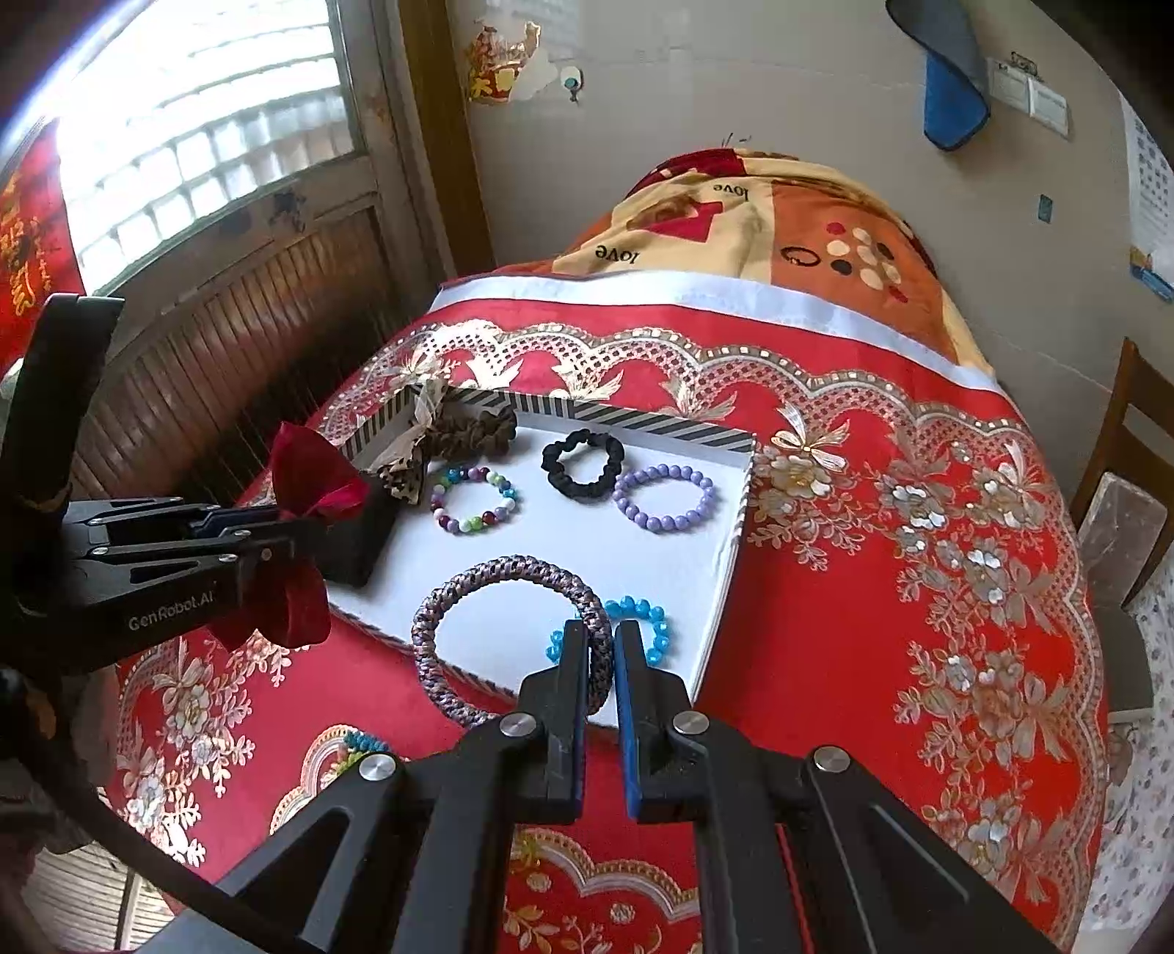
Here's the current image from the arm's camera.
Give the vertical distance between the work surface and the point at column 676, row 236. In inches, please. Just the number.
4.0
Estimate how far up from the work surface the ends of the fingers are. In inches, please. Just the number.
4.7
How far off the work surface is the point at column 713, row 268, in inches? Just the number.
3.2
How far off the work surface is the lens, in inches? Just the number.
9.5
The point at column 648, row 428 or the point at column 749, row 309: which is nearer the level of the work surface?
point at column 648, row 428
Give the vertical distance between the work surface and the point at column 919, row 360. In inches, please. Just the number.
1.9
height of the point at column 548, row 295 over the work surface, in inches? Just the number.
2.0
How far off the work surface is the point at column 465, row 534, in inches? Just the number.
0.0
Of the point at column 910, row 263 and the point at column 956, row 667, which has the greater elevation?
point at column 910, row 263
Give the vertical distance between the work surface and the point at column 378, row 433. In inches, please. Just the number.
0.8
